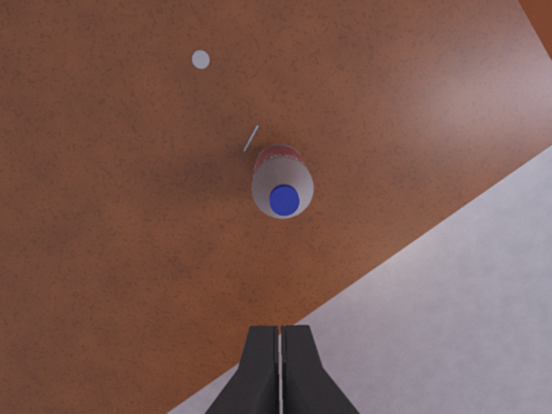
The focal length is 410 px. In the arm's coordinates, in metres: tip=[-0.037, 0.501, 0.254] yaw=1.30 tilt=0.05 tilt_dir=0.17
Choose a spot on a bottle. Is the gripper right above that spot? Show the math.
Bottle: pixel (281, 182)
Where the gripper would land: (271, 175)
Gap right in the picture ≈ 0.011 m
Gap up in the picture ≈ -0.005 m
Picture right, in the arm's axes = (cos(yaw), sin(yaw)) = (cos(1.30), sin(1.30)) = (0.267, 0.964)
Picture up, in the arm's axes = (-sin(yaw), cos(yaw)) = (-0.964, 0.267)
Move = gap right * picture right + gap up * picture up = 0.011 * (0.267, 0.964) + (-0.005) * (-0.964, 0.267) = (0.008, 0.009) m
Goal = tip + move = (-0.037, 0.501) + (0.008, 0.009) = (-0.029, 0.510) m
Length of the move = sqrt(0.008^2 + 0.009^2) = 0.012 m
Lined up (within 0.02 m)? 0.012 < 0.02, so yes
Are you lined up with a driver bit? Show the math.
Driver bit: pixel (250, 138)
Where the gripper would land: (271, 175)
Gap right in the picture ≈ -0.026 m
Gap up in the picture ≈ 0.024 m
Picture right, in the arm's axes = (cos(yaw), sin(yaw)) = (cos(1.30), sin(1.30)) = (0.267, 0.964)
Picture up, in the arm's axes = (-sin(yaw), cos(yaw)) = (-0.964, 0.267)
Move = gap right * picture right + gap up * picture up = -0.026 * (0.267, 0.964) + 0.024 * (-0.964, 0.267) = (-0.030, -0.019) m
Goal = tip + move = (-0.037, 0.501) + (-0.030, -0.019) = (-0.067, 0.482) m
Length of the move = sqrt((-0.030)^2 + (-0.019)^2) = 0.036 m
Lined up (within 0.02 m)? 0.036 >= 0.02, so no
